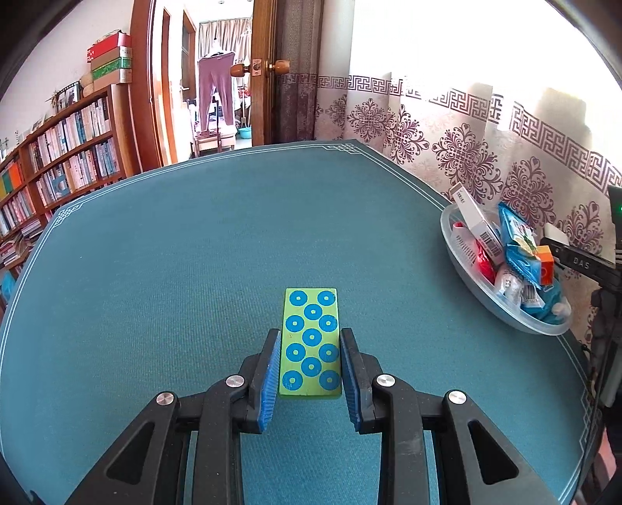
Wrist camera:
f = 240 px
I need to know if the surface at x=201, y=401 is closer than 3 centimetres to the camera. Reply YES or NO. NO.
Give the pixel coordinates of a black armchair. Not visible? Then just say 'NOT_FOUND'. NOT_FOUND
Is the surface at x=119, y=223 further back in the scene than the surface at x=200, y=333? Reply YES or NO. YES.
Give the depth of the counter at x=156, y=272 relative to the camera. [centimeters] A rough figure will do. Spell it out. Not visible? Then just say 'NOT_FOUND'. Twenty-one centimetres.
